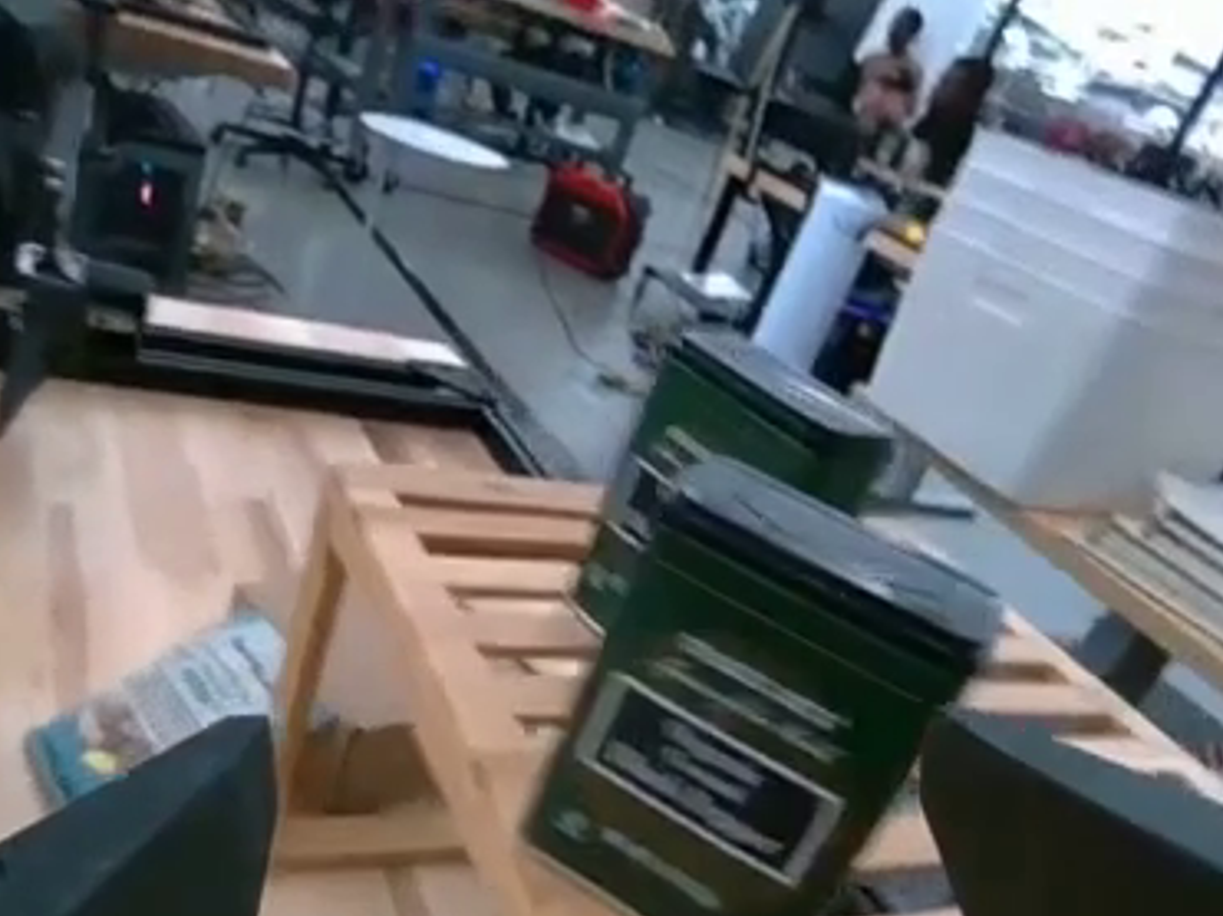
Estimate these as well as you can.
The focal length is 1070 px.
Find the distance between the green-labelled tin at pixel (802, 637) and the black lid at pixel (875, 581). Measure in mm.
15 mm
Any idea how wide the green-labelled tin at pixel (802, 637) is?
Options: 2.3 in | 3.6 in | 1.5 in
2.3 in
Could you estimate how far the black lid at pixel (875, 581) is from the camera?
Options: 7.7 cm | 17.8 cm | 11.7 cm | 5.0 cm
17.8 cm
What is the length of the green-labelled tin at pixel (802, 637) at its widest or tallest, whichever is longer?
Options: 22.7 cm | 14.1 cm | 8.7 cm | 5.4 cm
8.7 cm
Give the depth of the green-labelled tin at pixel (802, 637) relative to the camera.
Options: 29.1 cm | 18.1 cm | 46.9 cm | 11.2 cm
18.1 cm
